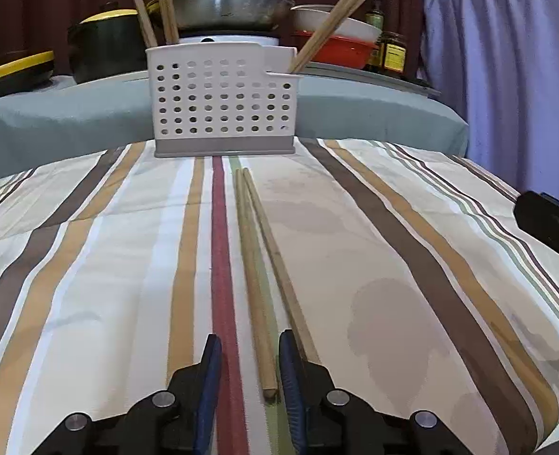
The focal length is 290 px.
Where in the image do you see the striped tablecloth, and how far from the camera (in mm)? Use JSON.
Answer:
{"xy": [54, 284], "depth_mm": 144}

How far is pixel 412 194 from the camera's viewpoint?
0.308 m

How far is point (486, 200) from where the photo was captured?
34.2 cm

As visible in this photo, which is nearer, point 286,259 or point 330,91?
point 286,259

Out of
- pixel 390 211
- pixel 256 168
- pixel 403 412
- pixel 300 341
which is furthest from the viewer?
pixel 256 168

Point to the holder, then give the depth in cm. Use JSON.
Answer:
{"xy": [222, 97], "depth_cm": 32.7}

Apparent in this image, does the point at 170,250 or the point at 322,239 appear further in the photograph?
the point at 322,239

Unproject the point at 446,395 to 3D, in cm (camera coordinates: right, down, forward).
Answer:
(8.5, 7.6, 10.8)

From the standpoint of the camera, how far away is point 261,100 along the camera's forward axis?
33.7 cm

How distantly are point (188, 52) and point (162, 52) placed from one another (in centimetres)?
3.2

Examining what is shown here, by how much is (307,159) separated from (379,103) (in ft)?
0.943

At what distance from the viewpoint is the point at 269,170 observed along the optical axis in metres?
0.321

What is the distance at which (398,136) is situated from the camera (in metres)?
0.573

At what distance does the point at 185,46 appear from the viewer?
0.924ft

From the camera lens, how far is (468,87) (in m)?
0.612

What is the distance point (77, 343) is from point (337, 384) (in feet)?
0.424

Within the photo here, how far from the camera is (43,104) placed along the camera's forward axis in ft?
1.306

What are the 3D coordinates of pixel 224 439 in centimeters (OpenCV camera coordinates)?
(-1.9, 7.9, 8.7)

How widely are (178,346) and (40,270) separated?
128 millimetres
